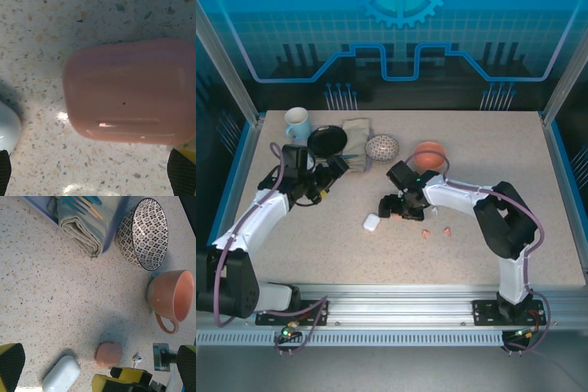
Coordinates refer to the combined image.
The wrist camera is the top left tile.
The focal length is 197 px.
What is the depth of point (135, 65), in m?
0.07
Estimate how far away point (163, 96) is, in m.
0.07
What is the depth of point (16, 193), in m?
0.15
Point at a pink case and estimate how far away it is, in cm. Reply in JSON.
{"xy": [135, 98], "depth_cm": 7.7}
